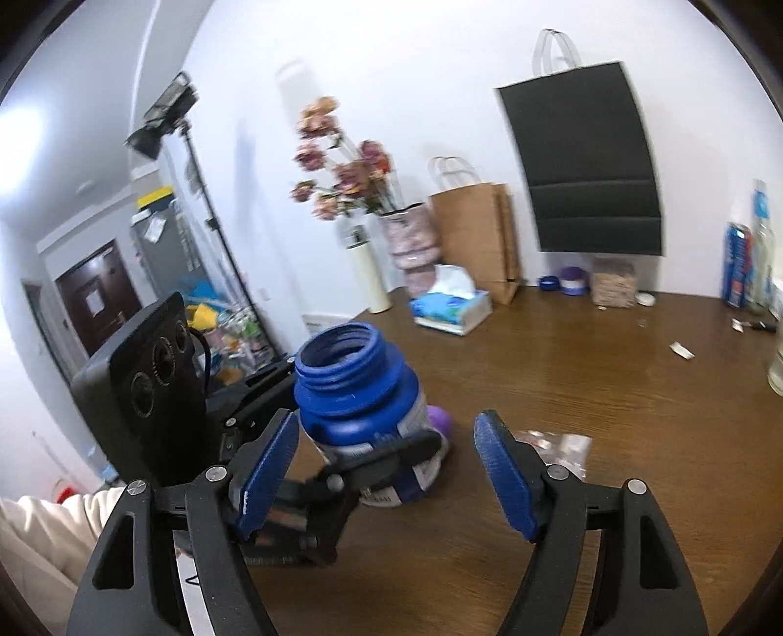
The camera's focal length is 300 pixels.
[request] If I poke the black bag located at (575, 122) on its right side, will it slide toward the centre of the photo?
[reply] yes
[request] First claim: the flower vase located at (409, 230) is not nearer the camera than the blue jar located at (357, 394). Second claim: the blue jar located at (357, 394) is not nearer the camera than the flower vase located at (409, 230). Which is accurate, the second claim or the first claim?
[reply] the first claim
